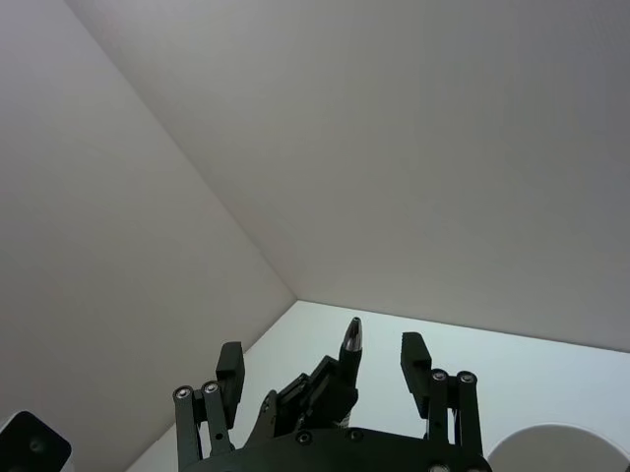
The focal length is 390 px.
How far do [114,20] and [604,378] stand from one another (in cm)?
84.4

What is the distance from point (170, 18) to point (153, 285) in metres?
0.52

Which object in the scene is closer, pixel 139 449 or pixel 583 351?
pixel 583 351

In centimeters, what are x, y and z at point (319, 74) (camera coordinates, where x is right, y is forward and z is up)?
(0.8, 39.8, 16.7)

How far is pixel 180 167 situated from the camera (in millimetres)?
867

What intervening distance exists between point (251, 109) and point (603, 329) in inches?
19.03

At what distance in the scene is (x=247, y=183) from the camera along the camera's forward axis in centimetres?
71.7

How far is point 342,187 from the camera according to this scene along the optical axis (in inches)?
20.19

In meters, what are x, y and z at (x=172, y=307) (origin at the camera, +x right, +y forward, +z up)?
(-0.300, 0.835, -0.153)

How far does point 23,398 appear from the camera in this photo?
69.0 centimetres

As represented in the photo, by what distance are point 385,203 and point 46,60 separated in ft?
2.43

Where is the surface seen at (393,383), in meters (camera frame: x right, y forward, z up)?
(0.113, 0.539, -0.205)

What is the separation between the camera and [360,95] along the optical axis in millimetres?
379

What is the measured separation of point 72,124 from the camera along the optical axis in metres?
0.77

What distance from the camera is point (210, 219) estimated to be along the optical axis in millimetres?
890

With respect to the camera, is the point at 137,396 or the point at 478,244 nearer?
the point at 478,244

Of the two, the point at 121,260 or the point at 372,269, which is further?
the point at 121,260

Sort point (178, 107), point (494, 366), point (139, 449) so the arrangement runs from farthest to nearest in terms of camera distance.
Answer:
point (139, 449) → point (178, 107) → point (494, 366)

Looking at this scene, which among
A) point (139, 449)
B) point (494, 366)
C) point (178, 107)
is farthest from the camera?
point (139, 449)

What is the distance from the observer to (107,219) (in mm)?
784

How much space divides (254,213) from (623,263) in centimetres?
61.3

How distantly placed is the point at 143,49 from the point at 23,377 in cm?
61.8

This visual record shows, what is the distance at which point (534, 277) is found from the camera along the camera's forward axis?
1.280 feet
